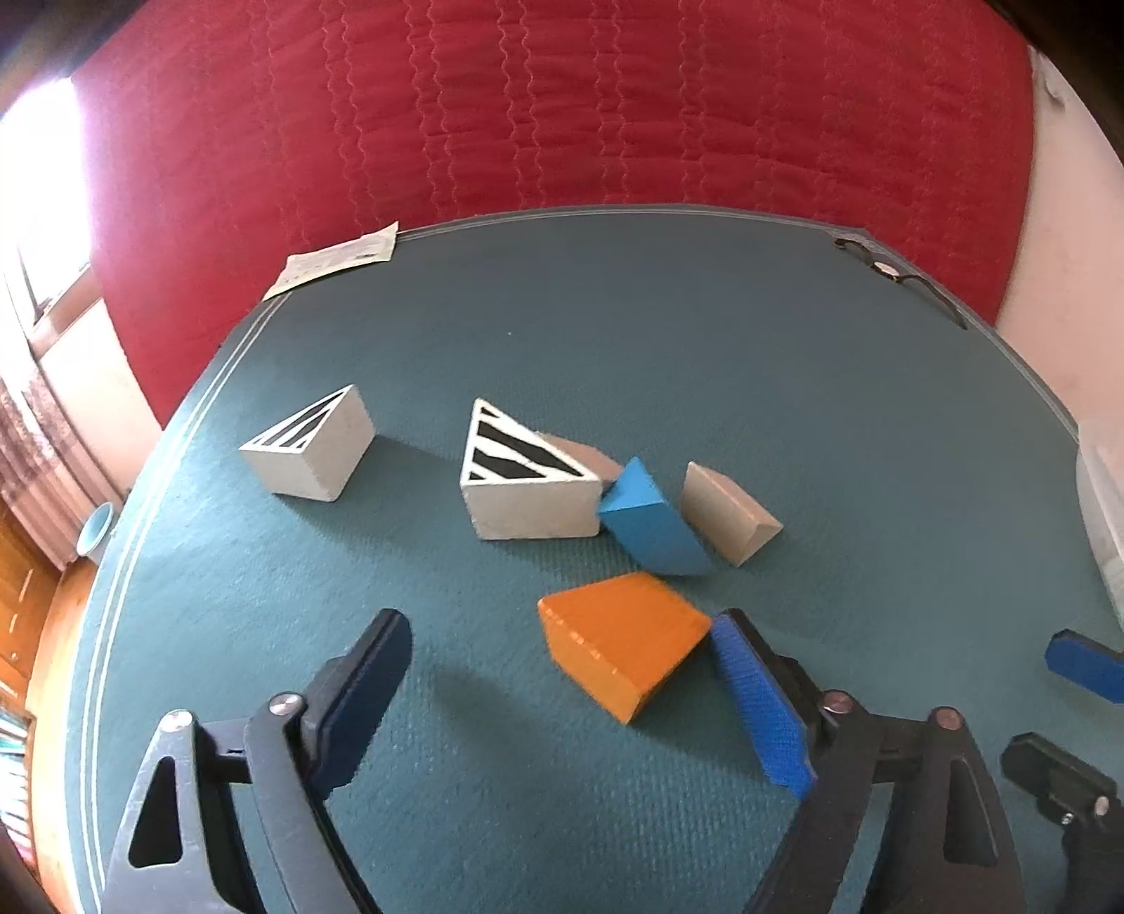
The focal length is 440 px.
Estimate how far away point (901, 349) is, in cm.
22.8
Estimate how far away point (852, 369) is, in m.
0.209
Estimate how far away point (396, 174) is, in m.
0.373
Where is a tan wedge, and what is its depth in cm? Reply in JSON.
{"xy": [728, 513], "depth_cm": 12.6}
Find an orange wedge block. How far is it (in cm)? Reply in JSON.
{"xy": [622, 638], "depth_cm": 10.2}
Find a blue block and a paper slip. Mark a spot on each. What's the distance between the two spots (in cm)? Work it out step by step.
Blue block: at (650, 520), depth ≈ 11.7 cm
Paper slip: at (338, 256), depth ≈ 35.9 cm
Difference across the image ≈ 36.5 cm
Depth difference = 35.9 - 11.7 = 24.2 cm
Distance = √(difference across the image² + depth difference²) = √(36.5² + 24.2²) = 43.8 cm
